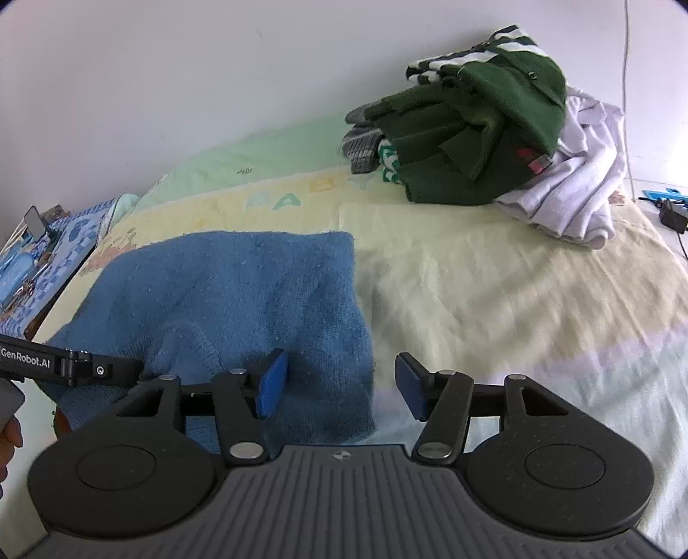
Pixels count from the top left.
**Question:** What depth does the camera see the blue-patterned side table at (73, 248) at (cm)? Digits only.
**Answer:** 48.8

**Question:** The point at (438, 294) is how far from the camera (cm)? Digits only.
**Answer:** 21.1

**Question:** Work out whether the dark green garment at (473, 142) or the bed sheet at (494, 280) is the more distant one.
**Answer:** dark green garment

